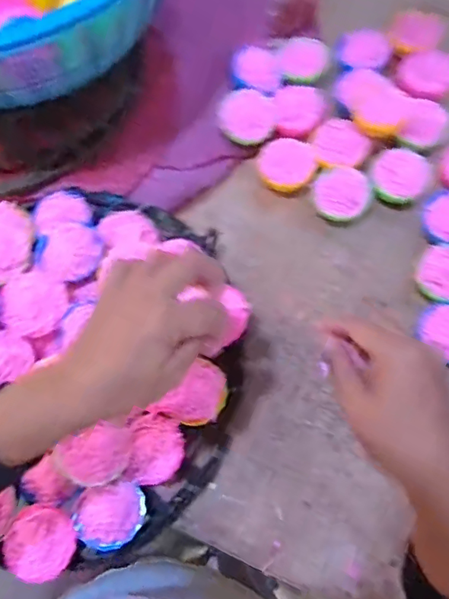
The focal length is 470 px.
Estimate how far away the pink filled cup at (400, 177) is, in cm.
50.9
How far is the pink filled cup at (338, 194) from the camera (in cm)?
50.8
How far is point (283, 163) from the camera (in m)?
0.509
